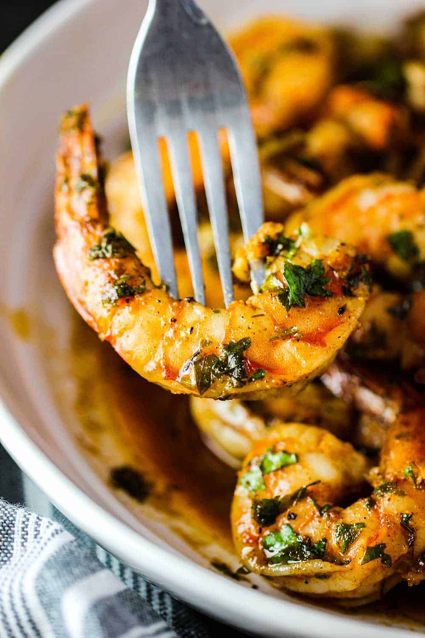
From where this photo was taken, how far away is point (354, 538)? 18.9 cm.
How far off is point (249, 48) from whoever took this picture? 28.6 cm.
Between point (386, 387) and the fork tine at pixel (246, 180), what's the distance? 5.1 cm.
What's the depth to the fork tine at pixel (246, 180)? 21.9 cm.
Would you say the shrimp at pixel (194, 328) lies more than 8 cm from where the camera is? Yes.
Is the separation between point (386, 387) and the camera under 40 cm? Yes.
